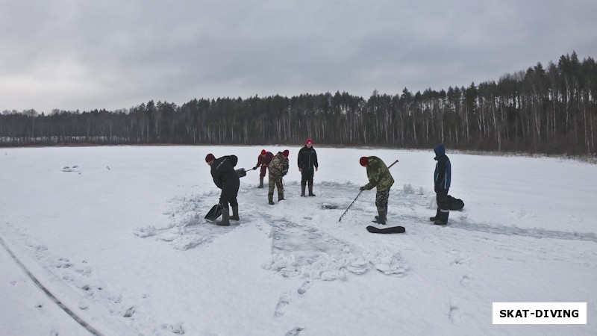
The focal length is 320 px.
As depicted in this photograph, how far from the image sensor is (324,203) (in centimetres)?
974

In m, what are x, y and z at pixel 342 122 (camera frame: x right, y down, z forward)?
(8.90, -9.36, 64.88)

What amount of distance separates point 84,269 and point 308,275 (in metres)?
3.43

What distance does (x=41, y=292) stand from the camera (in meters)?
4.20

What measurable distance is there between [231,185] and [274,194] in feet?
13.8

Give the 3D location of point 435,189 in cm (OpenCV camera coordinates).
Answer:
(328, 51, 761)

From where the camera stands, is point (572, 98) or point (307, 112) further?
point (307, 112)

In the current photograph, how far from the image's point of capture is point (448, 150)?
129ft

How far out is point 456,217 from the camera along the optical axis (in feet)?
26.3

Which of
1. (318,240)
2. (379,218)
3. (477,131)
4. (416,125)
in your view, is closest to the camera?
(318,240)

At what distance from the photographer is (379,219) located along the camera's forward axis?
24.2 feet

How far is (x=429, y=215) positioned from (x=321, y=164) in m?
14.5

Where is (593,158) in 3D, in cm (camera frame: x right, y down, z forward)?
(2334, -74, 2516)

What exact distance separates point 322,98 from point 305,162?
67347mm

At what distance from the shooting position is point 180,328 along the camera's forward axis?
350cm

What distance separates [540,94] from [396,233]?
5028 cm

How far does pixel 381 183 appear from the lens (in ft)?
23.7

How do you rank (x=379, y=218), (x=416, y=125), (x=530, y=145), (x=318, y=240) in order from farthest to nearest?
(x=416, y=125) > (x=530, y=145) > (x=379, y=218) > (x=318, y=240)

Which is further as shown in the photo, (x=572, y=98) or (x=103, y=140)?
(x=103, y=140)

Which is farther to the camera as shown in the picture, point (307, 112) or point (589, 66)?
point (307, 112)

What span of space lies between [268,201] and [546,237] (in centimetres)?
700

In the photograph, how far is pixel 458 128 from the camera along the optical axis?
50781 millimetres

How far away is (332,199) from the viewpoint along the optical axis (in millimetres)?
10375
